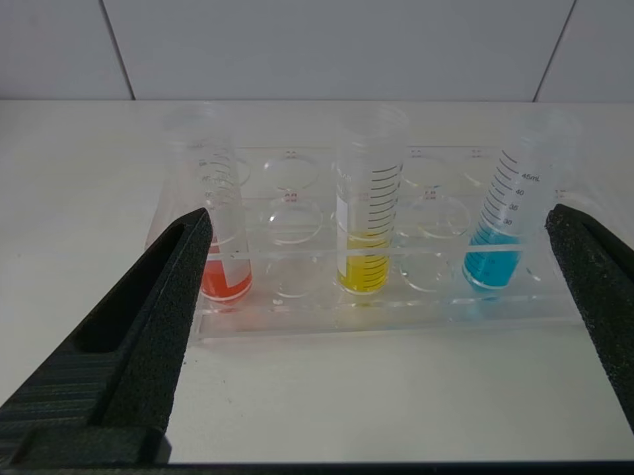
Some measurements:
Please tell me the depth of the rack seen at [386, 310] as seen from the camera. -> Roughly 0.262 m.
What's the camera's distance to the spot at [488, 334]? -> Roughly 0.255 m.
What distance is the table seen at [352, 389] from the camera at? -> Roughly 0.233 m.
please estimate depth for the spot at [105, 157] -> Roughly 0.364 m.
